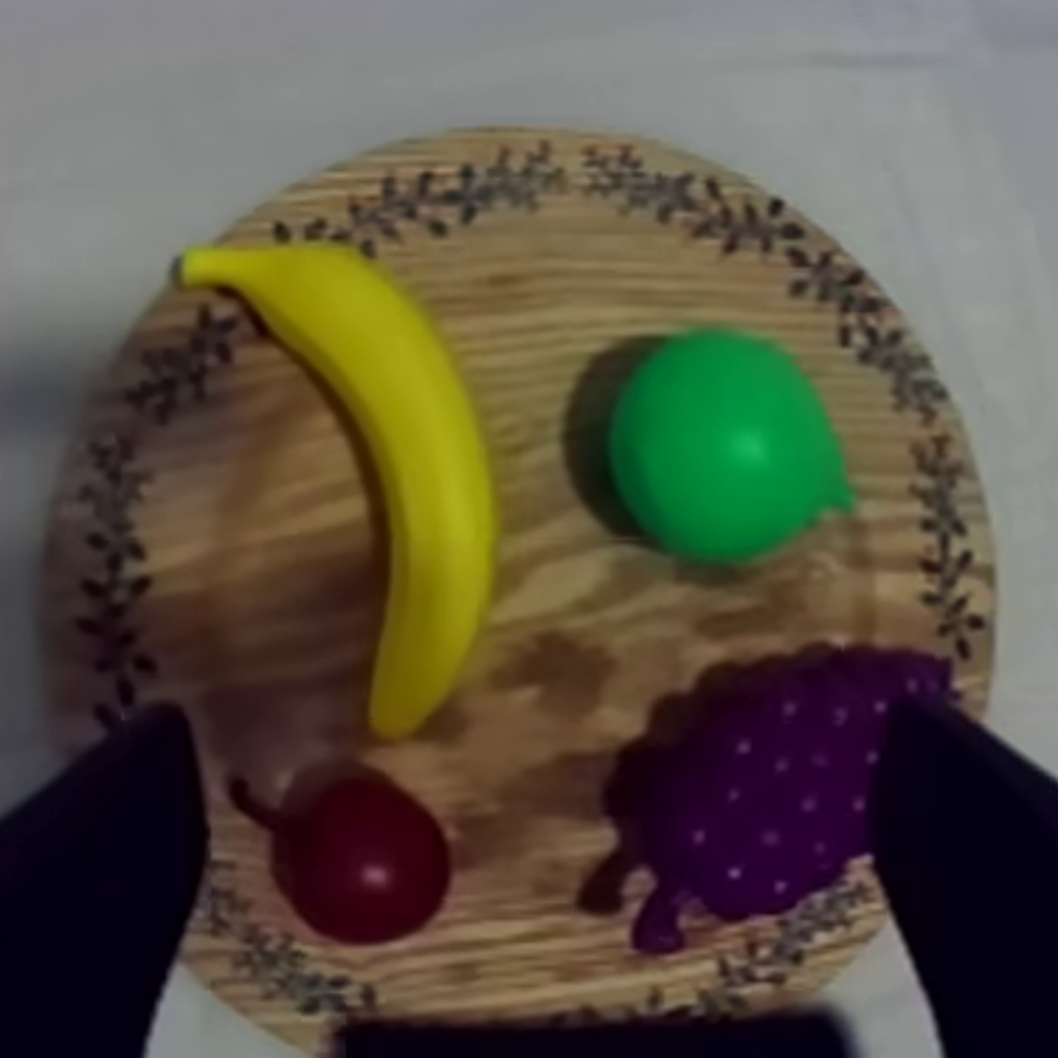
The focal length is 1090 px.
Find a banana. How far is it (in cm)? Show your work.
Location: (339, 313)
Edges: (284, 249), (463, 662)
Span in the image = sqrt((463 - 284)^2 + (662 - 249)^2) = 450 px
Physical span ≈ 13.3 cm
Depth = focal length * physical span / span in the image = 1090 * 13.3 / 450 = 32.2 cm
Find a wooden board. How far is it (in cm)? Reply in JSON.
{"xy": [575, 243], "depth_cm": 35.3}
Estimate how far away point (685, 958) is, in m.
0.360
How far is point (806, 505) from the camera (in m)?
0.317
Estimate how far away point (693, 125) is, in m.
0.376
